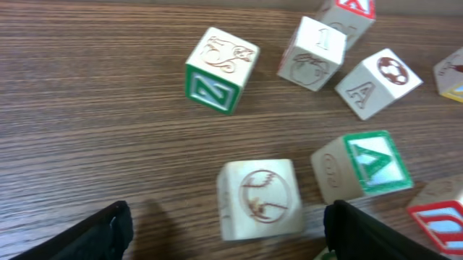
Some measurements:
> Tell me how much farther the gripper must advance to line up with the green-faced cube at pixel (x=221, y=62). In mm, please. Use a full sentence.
The approach depth from the fingertips to the green-faced cube at pixel (x=221, y=62) is about 51 mm.
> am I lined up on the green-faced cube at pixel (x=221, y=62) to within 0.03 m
no
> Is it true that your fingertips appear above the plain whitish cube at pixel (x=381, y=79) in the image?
No.
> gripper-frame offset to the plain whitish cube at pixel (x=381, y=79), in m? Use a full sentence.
The fingertips will meet the plain whitish cube at pixel (x=381, y=79) after a gripper-frame move of 0.090 m right, 0.038 m up and 0.067 m forward.
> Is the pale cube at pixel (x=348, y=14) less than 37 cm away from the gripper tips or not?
yes
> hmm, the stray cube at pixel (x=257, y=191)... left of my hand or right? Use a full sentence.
In the photo, the stray cube at pixel (x=257, y=191) is found to the right of the gripper.
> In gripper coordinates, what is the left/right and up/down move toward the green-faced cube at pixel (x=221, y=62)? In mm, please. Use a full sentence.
In the end effector's frame, pointing the fingers straight at the green-faced cube at pixel (x=221, y=62) calls for a shift of 5 mm left and 51 mm up.
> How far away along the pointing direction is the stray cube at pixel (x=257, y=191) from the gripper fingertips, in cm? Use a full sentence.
The forward offset of the stray cube at pixel (x=257, y=191) from the gripper's fingertips along the gripper's pointing direction is 0.5 cm.
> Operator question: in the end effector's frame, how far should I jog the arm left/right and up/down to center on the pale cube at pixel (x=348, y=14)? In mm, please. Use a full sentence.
The sideways and vertical offset from the gripper's axis to the pale cube at pixel (x=348, y=14) is 82 mm right and 73 mm up.
